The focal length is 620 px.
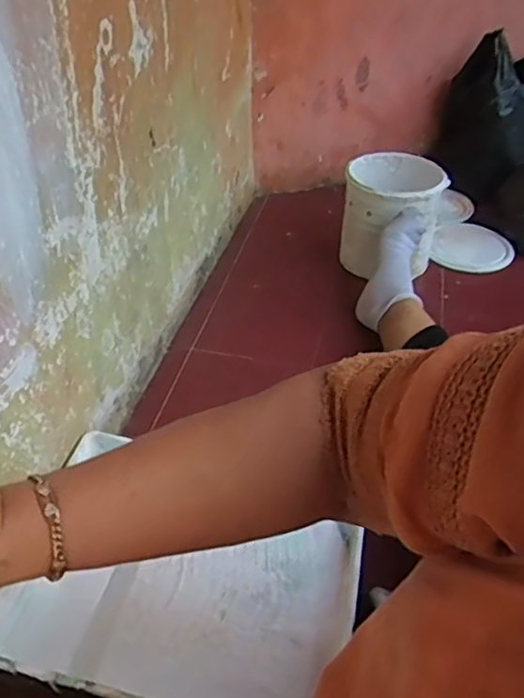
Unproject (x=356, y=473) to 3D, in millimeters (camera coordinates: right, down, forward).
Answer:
(53, 70, 350)

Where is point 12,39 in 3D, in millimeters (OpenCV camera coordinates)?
(-213, -263, 516)

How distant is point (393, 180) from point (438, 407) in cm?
97.6

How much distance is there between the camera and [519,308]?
42.94 inches

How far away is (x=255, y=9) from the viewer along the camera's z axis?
3.697ft

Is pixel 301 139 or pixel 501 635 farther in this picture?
pixel 301 139

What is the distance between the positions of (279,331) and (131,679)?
1.938 feet

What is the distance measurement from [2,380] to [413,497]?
42.6 centimetres

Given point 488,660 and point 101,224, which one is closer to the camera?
point 488,660

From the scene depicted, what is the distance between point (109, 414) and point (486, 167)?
112.2cm

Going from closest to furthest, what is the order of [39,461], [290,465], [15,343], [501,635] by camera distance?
[501,635], [290,465], [15,343], [39,461]

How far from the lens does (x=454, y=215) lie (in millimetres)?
1342

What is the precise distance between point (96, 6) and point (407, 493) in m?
0.590

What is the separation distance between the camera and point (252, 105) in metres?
1.289

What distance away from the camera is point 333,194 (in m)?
1.422

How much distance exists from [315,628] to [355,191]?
2.387 feet

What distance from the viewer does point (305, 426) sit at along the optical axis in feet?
1.154

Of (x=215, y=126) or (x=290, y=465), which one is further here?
(x=215, y=126)

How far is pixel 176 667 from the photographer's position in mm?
610

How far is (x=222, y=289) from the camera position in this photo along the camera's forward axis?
3.704 feet

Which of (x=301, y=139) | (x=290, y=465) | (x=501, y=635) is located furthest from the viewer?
(x=301, y=139)

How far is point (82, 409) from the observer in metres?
0.755

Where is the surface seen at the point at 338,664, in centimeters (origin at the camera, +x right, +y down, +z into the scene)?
(5.2, 21.5, 42.7)
